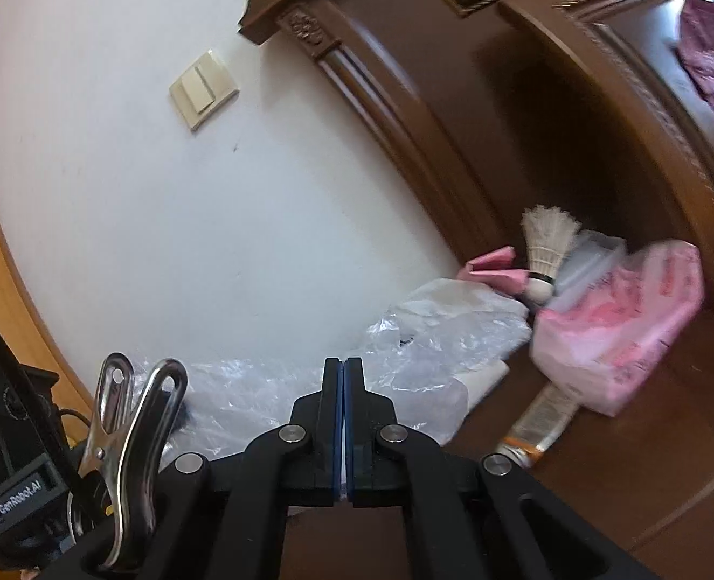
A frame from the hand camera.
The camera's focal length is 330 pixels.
Q1. Which is more close to camera, the spot at x=455, y=203 or the spot at x=327, y=537?
1. the spot at x=327, y=537
2. the spot at x=455, y=203
A1. 1.

Q2. Is the distance from the camera to the spot at x=380, y=562 smaller than the distance from the camera to the spot at x=300, y=175?
1. No
2. Yes
A2. 2.

Q3. Looking at this photo, what's the depth of the spot at x=432, y=317?
1. 0.308 m
2. 0.187 m
3. 0.069 m
4. 0.114 m
A3. 1.

Q4. Distance of the spot at x=130, y=288 from the lens?
1. 0.486 m
2. 0.229 m
3. 1.032 m
A4. 1.

